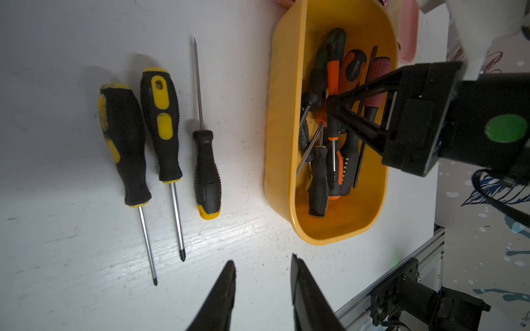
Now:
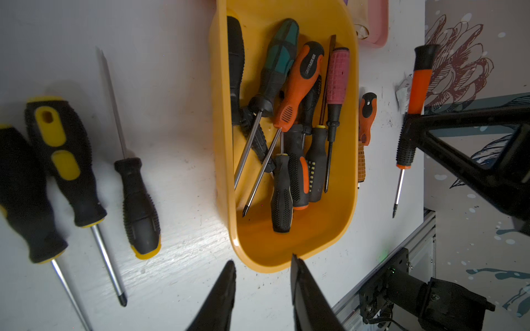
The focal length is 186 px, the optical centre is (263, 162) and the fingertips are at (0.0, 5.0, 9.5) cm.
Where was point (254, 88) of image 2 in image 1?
[304, 85]
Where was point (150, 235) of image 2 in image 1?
[215, 198]
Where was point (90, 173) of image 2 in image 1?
[177, 138]
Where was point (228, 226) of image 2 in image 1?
[287, 198]
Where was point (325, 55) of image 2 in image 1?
[366, 63]
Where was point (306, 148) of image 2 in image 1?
[340, 145]
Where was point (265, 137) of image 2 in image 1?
[308, 130]
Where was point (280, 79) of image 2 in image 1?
[328, 78]
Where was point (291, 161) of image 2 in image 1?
[329, 153]
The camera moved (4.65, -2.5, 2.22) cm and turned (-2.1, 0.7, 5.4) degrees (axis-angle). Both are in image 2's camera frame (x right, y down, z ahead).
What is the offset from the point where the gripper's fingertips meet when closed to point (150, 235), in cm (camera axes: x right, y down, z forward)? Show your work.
Match in image 1: (215, 198)
Lens distortion: small
Without the rotation = (215, 198) rotated by (2.1, -0.7, -5.4) degrees = (216, 196)
Disparity in x = 216 − 150 = 66 px
Pixels from centre = 216 − 263 = -47 px
Depth = (focal length × move right − pixels from centre × move ahead) ÷ disparity = (186 × 4.65 − (-47) × 2.22) ÷ 66 = (864.9 − (-104.34)) ÷ 66 = 969.24 ÷ 66 = 14.7 cm
Right of the camera ≈ -9.0 cm
Down from the camera ≈ 5.4 cm
Offset = (right, down, depth) − fingertips = (-9.0, 5.4, 14.7) − (0.0, 5.0, 9.5) = (-9.0, 0.4, 5.2) cm
Is that point where the fingertips would close? no
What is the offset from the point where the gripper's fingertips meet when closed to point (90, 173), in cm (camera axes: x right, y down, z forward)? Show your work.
Match in image 1: (177, 138)
Lens distortion: small
Without the rotation = (177, 138) rotated by (2.1, -0.7, -5.4) degrees = (172, 139)
Disparity in x = 172 − 90 = 82 px
Pixels from centre = 172 − 263 = -91 px
Depth = (focal length × move right − pixels from centre × move ahead) ÷ disparity = (186 × 4.65 − (-91) × 2.22) ÷ 82 = (864.9 − (-202.02)) ÷ 82 = 1066.92 ÷ 82 = 13.0 cm
Right of the camera = (x − centre x) × depth ÷ focal length = (90 − 263) × 13.0 ÷ 186 = -12.1 cm
Down from the camera = (y − centre y) × depth ÷ focal length = (173 − 162) × 13.0 ÷ 186 = 0.8 cm
Offset = (right, down, depth) − fingertips = (-12.1, 0.8, 13.0) − (0.0, 5.0, 9.5) = (-12.1, -4.2, 3.5) cm
Is that point where the fingertips would close? no
